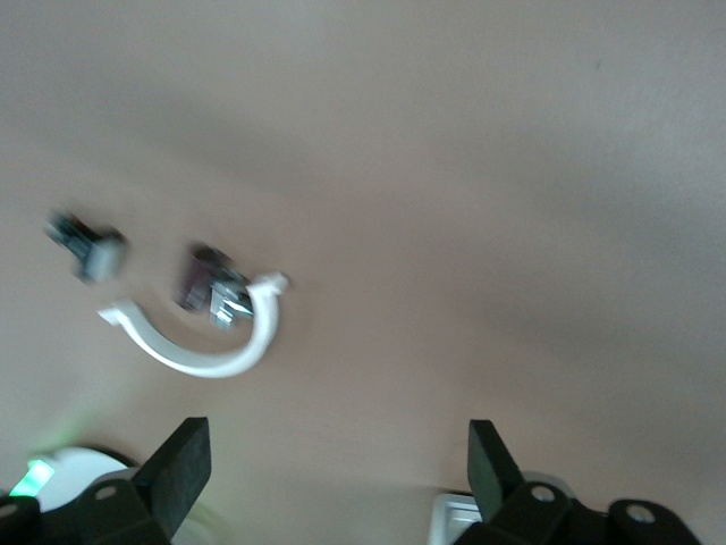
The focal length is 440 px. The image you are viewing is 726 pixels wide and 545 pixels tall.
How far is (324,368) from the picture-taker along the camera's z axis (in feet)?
1.51

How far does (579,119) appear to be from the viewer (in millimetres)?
323

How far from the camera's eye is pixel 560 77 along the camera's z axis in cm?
31.2

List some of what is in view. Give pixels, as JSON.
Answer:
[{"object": "white C-shaped ring", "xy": [209, 365]}]

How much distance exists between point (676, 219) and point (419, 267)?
208 millimetres

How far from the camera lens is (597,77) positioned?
30.9 cm

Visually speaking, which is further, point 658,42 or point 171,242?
point 171,242

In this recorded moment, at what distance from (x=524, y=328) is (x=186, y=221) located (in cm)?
32.9

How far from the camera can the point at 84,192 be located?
40.7 cm

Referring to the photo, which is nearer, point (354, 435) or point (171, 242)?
point (171, 242)

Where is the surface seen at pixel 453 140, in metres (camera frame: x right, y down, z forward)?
(0.067, -0.107, 0.341)

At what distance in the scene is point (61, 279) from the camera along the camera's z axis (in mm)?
456

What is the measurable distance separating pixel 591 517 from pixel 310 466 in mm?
480

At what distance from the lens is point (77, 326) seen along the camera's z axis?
48.2 cm

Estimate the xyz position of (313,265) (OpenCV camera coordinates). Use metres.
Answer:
(-0.049, -0.011, 0.408)

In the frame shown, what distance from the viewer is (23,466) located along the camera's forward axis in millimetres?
608

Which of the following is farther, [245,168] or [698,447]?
[698,447]

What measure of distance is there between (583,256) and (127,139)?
15.87 inches
